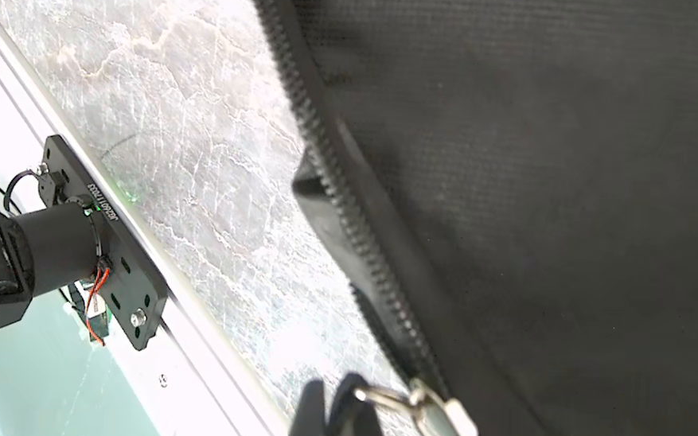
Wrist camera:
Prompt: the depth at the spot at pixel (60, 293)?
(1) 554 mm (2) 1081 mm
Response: 1

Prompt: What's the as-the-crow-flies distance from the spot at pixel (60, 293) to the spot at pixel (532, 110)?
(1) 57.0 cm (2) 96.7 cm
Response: 1

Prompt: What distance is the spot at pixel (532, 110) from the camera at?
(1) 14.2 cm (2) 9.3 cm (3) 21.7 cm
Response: 2

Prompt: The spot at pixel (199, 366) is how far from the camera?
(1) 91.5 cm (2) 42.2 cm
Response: 2

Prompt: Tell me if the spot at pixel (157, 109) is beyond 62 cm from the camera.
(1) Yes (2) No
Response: 2

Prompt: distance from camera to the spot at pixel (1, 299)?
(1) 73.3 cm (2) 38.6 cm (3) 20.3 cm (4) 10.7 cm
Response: 2

